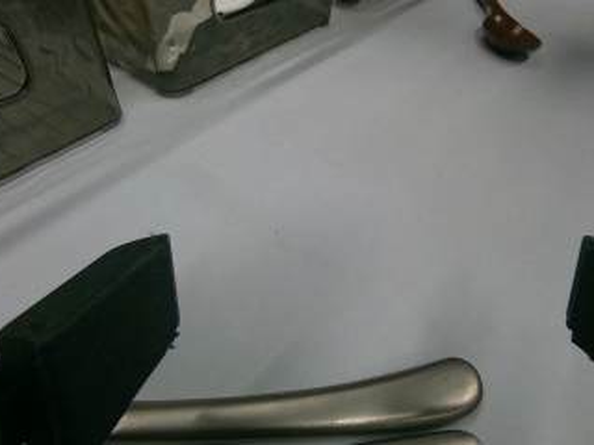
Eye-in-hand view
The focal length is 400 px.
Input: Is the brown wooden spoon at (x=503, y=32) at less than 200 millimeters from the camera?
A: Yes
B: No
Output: B
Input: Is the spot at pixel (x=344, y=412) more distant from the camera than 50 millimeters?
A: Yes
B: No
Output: A
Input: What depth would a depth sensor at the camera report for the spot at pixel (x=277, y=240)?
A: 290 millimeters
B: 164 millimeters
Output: B
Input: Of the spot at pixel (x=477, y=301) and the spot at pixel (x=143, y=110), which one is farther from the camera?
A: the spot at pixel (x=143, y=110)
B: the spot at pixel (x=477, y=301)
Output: A
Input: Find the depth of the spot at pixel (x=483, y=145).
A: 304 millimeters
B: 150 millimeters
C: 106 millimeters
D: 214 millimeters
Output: D
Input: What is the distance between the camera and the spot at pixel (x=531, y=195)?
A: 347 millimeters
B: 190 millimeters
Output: B
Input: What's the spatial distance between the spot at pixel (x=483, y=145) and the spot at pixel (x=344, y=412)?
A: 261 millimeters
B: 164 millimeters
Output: B
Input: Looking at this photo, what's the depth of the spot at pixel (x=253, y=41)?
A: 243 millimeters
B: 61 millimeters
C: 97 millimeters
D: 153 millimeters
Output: A
